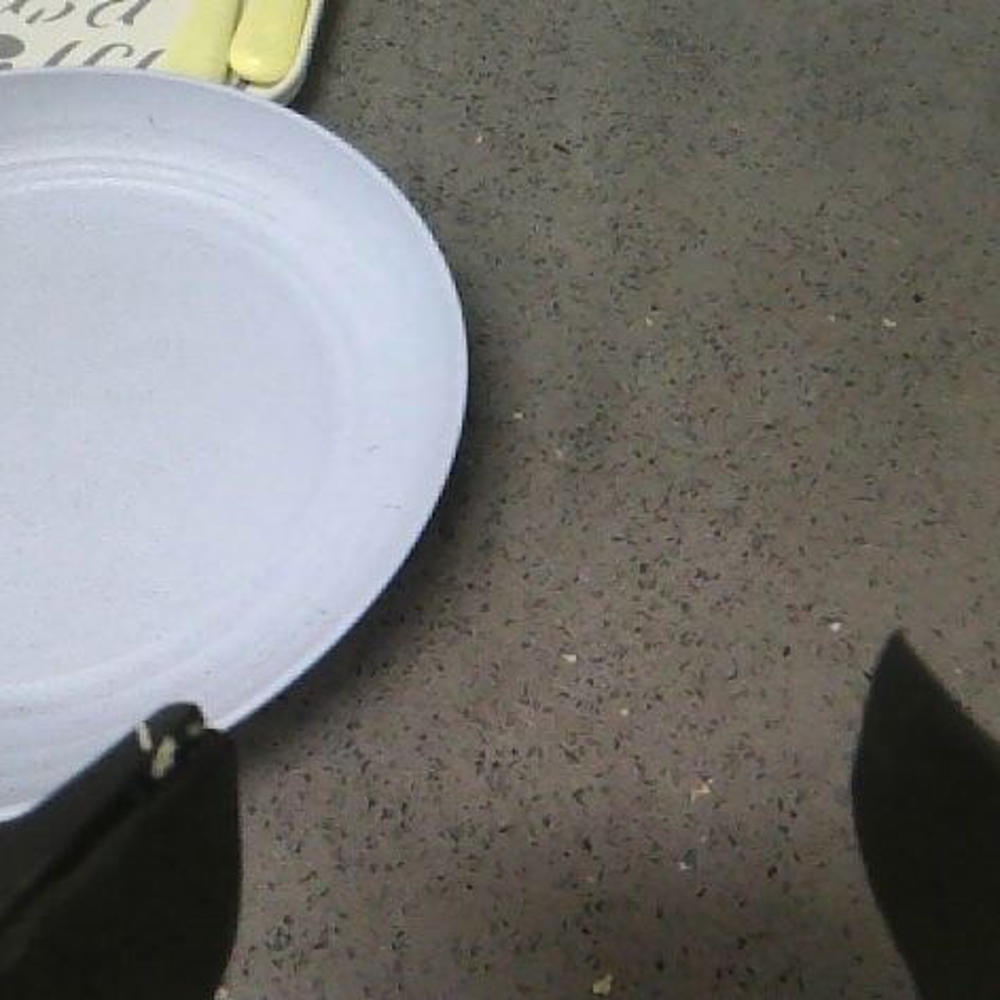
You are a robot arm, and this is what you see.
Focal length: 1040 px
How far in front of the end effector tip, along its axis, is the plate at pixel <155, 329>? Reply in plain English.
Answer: 20.0 centimetres more.
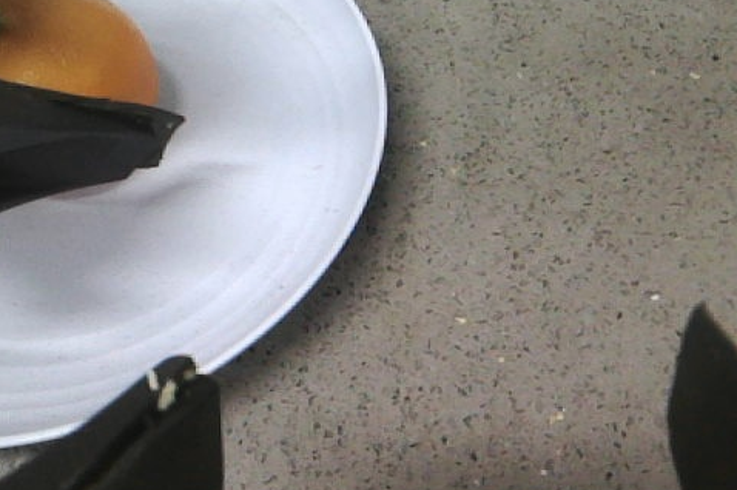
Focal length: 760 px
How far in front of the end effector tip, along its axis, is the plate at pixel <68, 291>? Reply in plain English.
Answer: 12.9 centimetres more.
